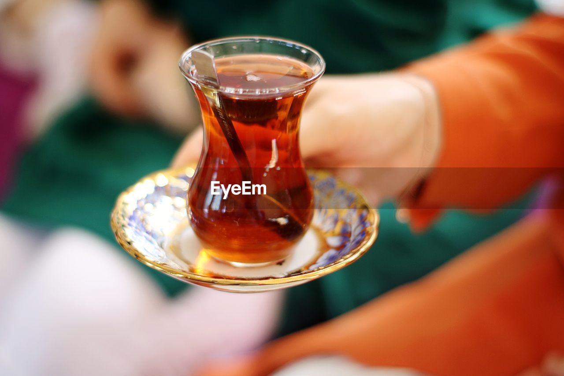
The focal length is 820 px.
- For this image, determine the depth of the point at <334, 131>. In cm, please. Just the number.
= 38.1
- Depth to the glass of tea at <250, 147>, please. In cm, please. Just the number.
= 31.4
- Tell me the distance from the viewpoint to the gold-rimmed saucer. In cm, please. Just the number.
= 32.9
- Give an estimate of the distance between the point at <349, 202> and the glass of tea at <250, 147>. In cm, please. Just the number.
= 6.9
